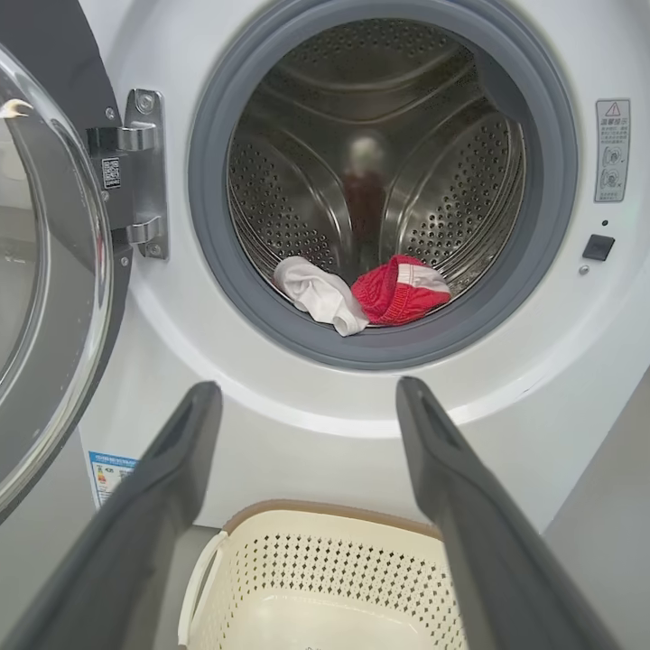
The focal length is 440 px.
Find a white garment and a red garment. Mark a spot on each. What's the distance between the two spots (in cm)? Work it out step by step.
White garment: at (316, 290), depth: about 45.9 cm
Red garment: at (400, 290), depth: about 49.7 cm
Offset across the image: about 9.5 cm
Depth offset = 49.7 - 45.9 = 3.8 cm
Total distance = sqrt(offset across the image^2 + depth offset^2) = sqrt(9.5^2 + 3.8^2) = 10.2 cm
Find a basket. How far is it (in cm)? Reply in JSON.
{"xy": [320, 576], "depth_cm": 55.2}
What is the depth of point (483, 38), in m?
0.32
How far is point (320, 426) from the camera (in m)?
0.50
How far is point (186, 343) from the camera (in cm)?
46.2
